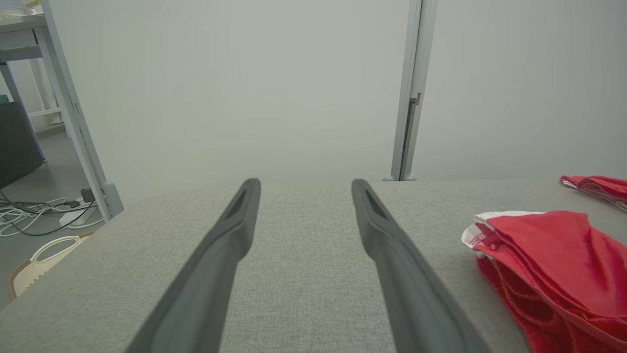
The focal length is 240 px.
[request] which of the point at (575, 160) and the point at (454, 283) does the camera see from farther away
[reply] point at (575, 160)
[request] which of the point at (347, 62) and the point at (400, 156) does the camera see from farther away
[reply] point at (400, 156)
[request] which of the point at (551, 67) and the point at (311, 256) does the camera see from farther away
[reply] point at (551, 67)
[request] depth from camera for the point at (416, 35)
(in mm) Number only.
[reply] 629
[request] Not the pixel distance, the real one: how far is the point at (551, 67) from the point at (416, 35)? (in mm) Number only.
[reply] 403
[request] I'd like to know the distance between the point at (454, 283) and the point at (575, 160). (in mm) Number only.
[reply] 897
